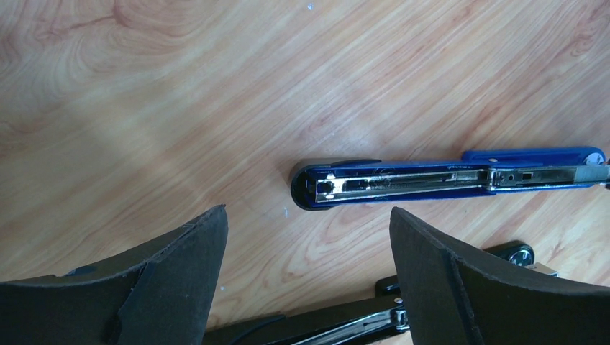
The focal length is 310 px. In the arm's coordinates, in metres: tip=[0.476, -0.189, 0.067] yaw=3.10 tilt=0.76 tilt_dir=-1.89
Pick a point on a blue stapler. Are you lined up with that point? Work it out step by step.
Blue stapler: at (331, 182)
Where the gripper would land, going straight down: (293, 196)
Offset right in the image ≈ 0.022 m
Offset up in the image ≈ 0.008 m
Image right, in the arm's axes = (cos(yaw), sin(yaw)) = (cos(3.10), sin(3.10)) = (-0.999, 0.042)
Image up, in the arm's axes = (-sin(yaw), cos(yaw)) = (-0.042, -0.999)
Move = offset right × image right + offset up × image up = 0.022 × (-0.999, 0.042) + 0.008 × (-0.042, -0.999) = (-0.022, -0.007) m
Goal = tip + move = (0.476, -0.189) + (-0.022, -0.007) = (0.454, -0.196) m
Length of the move = √((-0.022)² + (-0.007)²) = 0.023 m
Lined up (within 0.02 m)? 0.023 ≥ 0.02, so no
